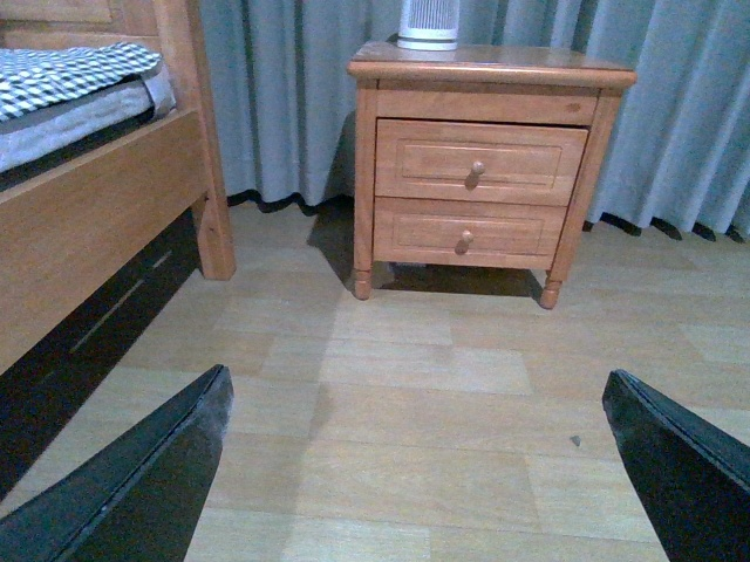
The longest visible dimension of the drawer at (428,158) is 0.361 m.
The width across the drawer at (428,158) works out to 0.136 m.
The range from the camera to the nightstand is 0.820 m.
